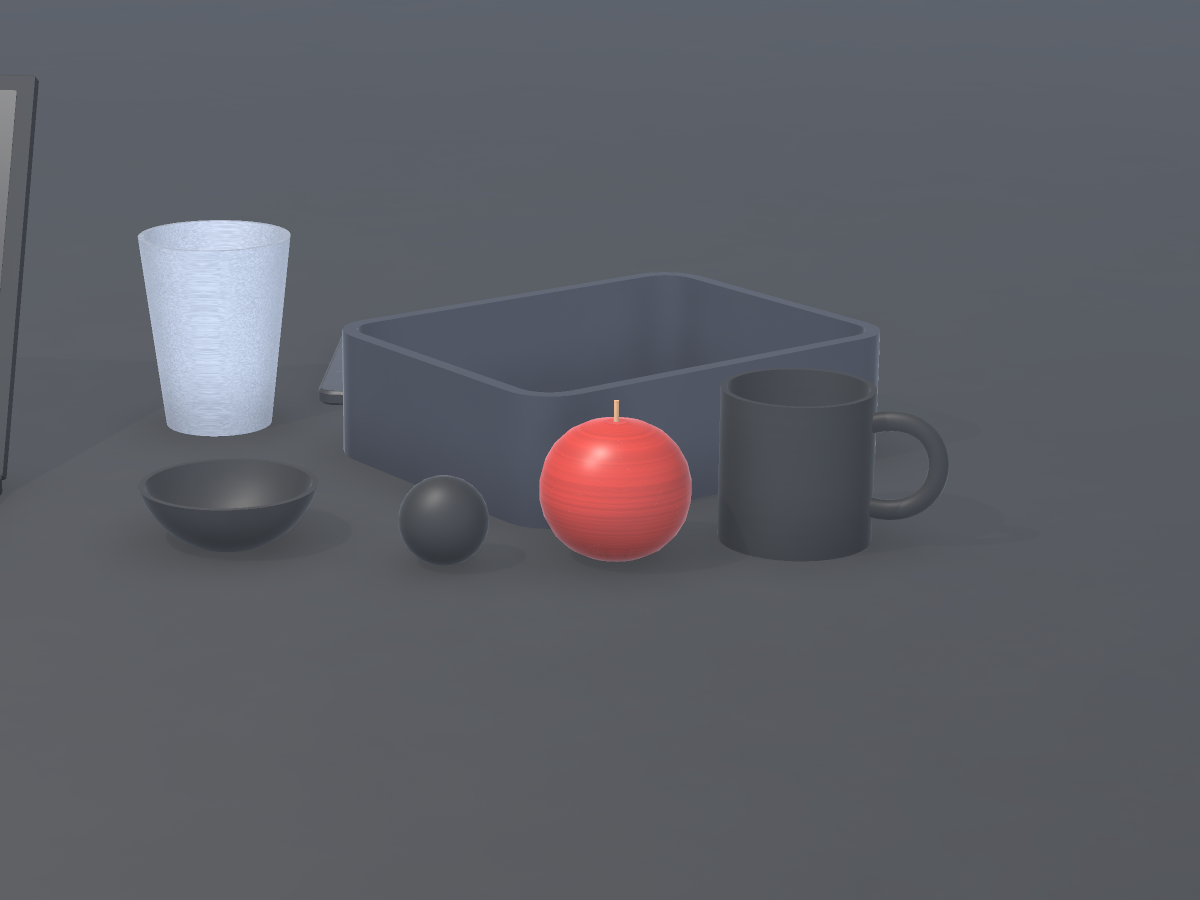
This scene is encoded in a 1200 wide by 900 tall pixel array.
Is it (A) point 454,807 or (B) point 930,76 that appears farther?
(B) point 930,76

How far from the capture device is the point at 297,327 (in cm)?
181.8

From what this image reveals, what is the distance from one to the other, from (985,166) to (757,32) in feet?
2.561

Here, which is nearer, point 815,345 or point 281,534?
point 281,534

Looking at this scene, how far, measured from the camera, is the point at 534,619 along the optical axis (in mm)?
1299

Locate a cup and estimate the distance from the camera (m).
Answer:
[216,321], 1.553 m

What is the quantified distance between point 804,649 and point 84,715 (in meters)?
0.311

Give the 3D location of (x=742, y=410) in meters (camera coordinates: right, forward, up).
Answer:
(0.068, 1.374, 0.019)

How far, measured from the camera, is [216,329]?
1555 millimetres

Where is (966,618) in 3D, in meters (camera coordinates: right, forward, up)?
(0.165, 1.306, -0.076)

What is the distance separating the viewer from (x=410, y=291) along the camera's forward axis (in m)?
1.917

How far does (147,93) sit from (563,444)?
141.4 centimetres

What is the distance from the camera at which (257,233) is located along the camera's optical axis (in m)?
1.609

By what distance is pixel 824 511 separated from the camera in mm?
1377

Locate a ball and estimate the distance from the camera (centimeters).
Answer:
[443, 520], 134.5 centimeters

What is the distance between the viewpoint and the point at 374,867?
3.418 feet

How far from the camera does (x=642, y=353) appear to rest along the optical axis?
5.491 ft

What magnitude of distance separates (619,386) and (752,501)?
0.315 ft

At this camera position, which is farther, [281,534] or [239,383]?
[239,383]
